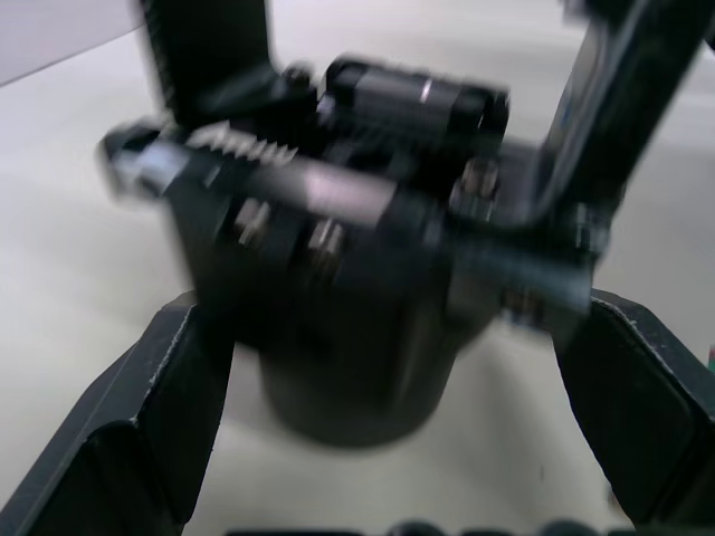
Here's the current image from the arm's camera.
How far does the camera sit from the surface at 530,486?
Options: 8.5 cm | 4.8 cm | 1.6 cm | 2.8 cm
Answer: 8.5 cm
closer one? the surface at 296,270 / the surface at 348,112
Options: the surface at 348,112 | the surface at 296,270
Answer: the surface at 296,270
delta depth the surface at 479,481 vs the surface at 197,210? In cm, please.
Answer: 2.1 cm
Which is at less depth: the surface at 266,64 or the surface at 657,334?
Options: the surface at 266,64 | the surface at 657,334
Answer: the surface at 657,334
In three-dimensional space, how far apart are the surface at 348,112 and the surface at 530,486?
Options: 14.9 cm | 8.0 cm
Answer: 8.0 cm
